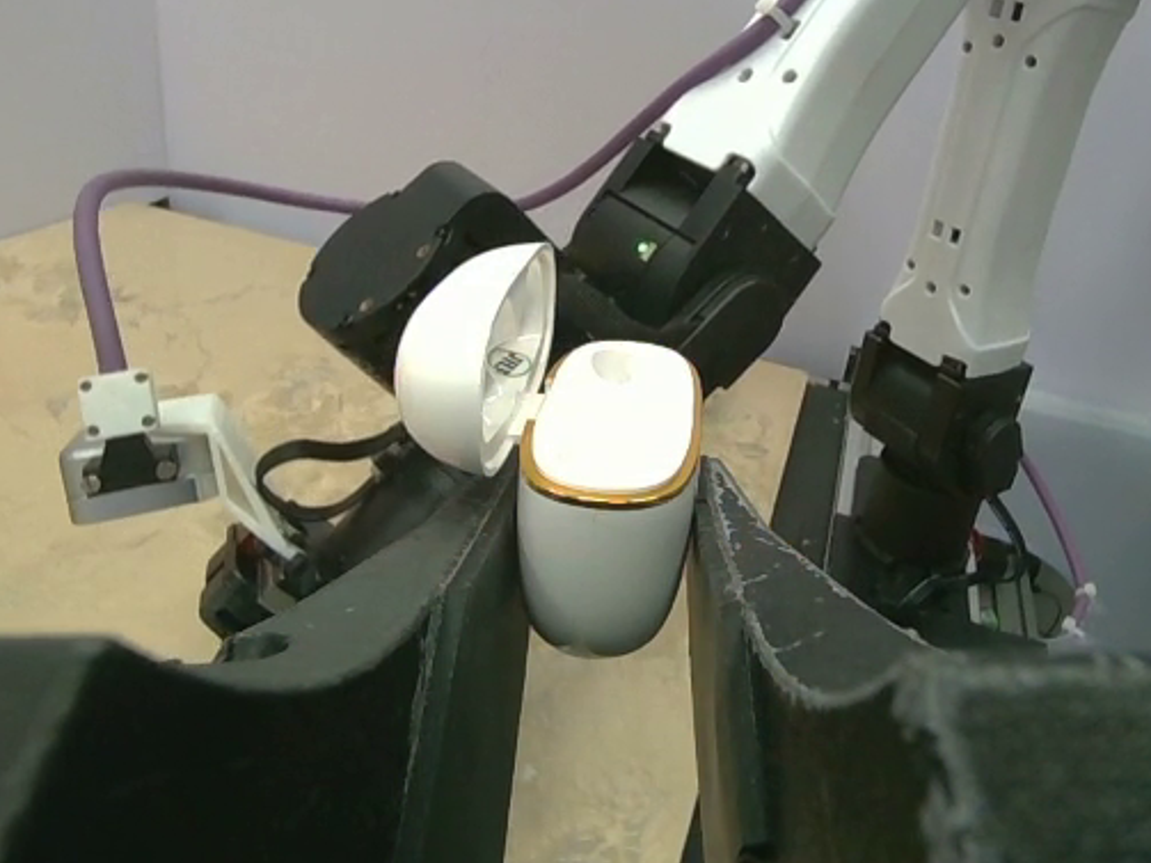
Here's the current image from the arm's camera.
### Is the lid at <474, 344>'s width under 0.4 in? True or false?
False.

### Estimate depth: the lid at <474, 344>. Round it.
5 in.

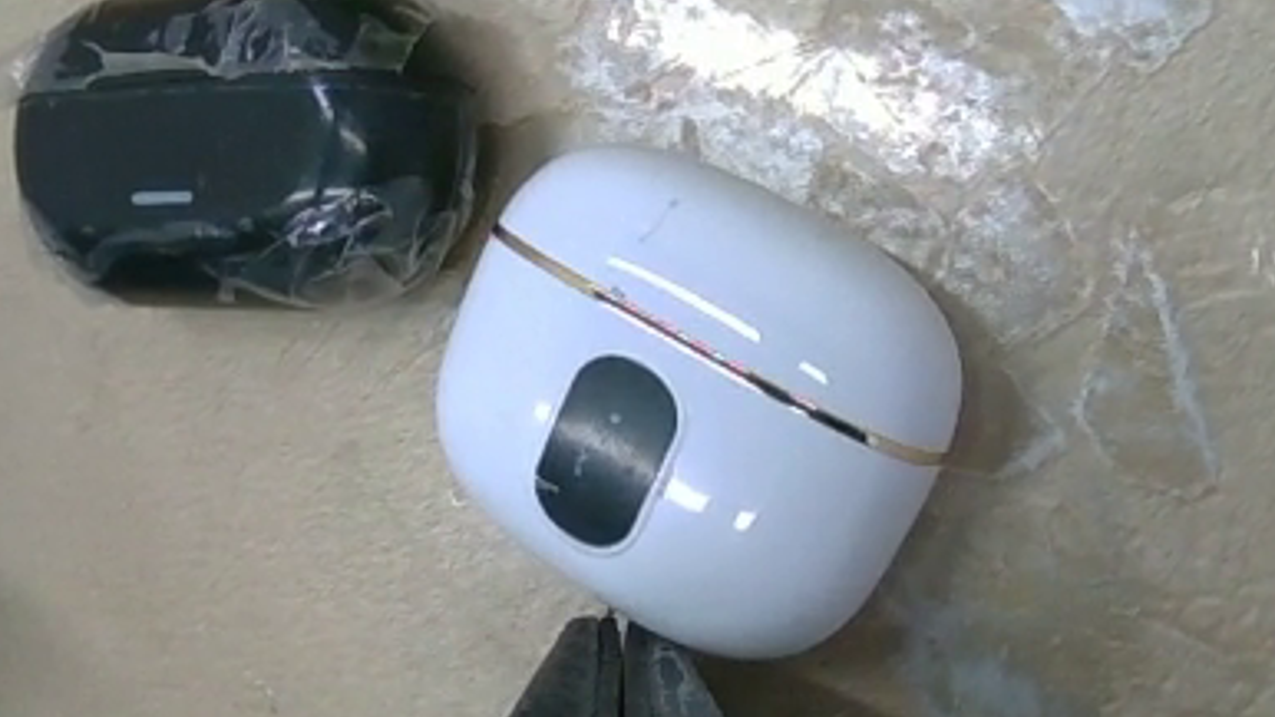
### Is the white charging case at <701, 398>'s width under 3 in? True or false?
True.

### Estimate depth: the white charging case at <701, 398>. Round it.
5 in.

